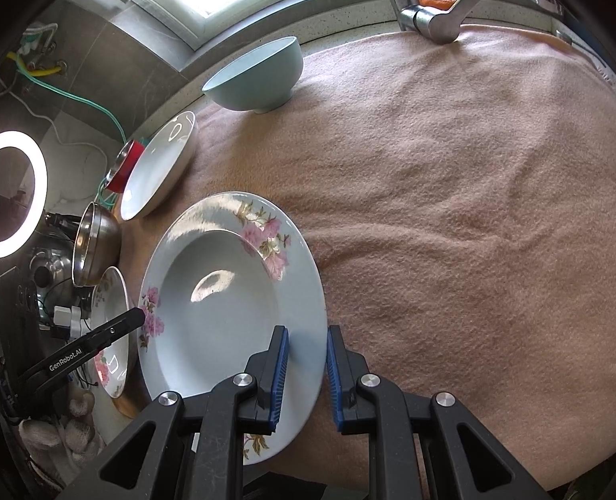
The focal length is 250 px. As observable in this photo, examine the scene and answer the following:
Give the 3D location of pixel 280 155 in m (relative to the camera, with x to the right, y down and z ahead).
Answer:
(-0.022, -0.079, 0.195)

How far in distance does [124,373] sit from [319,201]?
0.321 m

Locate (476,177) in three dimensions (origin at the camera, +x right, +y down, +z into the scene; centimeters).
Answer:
(10.5, -4.8, 12.4)

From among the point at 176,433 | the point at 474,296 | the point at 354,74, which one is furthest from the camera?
the point at 354,74

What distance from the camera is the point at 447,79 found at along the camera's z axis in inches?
5.83

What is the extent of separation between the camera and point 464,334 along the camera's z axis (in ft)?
0.339

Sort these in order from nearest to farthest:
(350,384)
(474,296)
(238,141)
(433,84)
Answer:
(350,384) → (474,296) → (433,84) → (238,141)

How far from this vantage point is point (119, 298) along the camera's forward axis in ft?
0.881

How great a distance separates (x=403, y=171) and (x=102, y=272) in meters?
0.414

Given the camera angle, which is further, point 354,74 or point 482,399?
point 354,74

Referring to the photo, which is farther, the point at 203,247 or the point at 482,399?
the point at 203,247

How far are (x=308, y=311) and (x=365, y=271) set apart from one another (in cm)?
4.2

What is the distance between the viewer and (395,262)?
132 mm

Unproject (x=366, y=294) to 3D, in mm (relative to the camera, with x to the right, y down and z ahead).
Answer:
(33, 24, 134)

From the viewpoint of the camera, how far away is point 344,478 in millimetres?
102

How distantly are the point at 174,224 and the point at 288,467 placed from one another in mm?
219

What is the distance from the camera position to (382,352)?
0.393 feet

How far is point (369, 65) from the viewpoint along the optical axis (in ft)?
0.630

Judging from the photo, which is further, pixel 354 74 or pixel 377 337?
pixel 354 74

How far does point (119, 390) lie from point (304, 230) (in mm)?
296

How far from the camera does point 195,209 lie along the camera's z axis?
0.620ft

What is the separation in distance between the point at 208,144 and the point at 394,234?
9.79 inches

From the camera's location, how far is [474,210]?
11.9 cm
